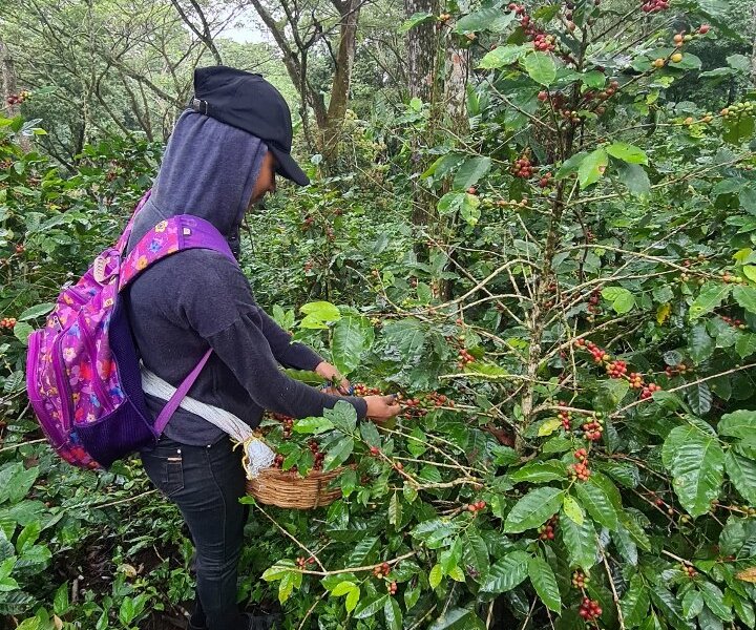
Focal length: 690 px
The purple backpack less wide than 0.55 m? (Y/N)
Y
